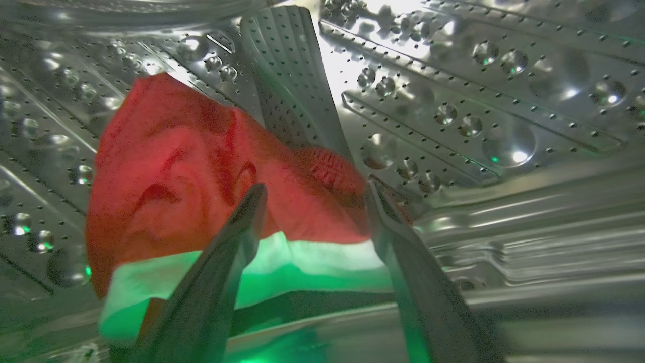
is the camera less than 37 cm away from pixel (78, 225)
Options: Yes | No

Yes

How far does pixel (542, 33) lie from the point of view of this shot?
Options: 102.7 cm | 211.5 cm | 49.9 cm | 24.2 cm

24.2 cm

Work out how far pixel (78, 225) is from pixel (49, 245).
Options: 3.2 cm | 13.7 cm | 6.6 cm

3.2 cm

